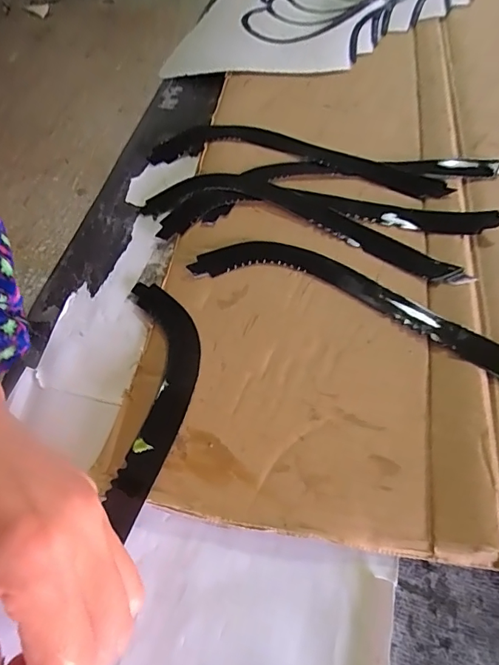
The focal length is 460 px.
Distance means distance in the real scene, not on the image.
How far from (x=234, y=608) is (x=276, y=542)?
35mm

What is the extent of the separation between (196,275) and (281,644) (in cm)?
20.5

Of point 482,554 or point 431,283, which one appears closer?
point 482,554

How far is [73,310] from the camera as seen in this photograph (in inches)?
11.06

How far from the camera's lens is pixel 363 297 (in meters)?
0.289

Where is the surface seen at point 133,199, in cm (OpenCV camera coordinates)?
(-8.7, -9.6, 34.6)

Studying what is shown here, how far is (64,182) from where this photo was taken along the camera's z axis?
5.298 ft

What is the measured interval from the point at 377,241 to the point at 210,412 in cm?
16.5

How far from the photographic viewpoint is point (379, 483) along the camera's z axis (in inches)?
8.72

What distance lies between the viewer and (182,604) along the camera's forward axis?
19.0cm

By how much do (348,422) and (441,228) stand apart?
159 millimetres

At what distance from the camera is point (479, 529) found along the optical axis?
0.209 meters

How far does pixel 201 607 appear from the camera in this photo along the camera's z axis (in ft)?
0.622

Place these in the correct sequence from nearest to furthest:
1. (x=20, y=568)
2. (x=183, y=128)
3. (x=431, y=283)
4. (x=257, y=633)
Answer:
1. (x=20, y=568)
2. (x=257, y=633)
3. (x=431, y=283)
4. (x=183, y=128)

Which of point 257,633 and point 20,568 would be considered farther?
point 257,633

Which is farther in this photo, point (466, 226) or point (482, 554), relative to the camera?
point (466, 226)

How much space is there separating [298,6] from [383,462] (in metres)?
0.485

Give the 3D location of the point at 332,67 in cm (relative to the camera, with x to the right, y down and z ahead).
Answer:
(6.9, -22.9, 44.2)

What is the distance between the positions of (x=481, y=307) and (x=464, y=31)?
14.26 inches

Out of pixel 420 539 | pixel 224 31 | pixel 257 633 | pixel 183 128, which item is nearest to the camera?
pixel 257 633

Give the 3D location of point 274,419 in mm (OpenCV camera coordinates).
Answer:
(12, 46, 236)

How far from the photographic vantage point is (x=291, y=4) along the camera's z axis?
520 mm

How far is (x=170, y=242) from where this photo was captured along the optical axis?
0.316 meters
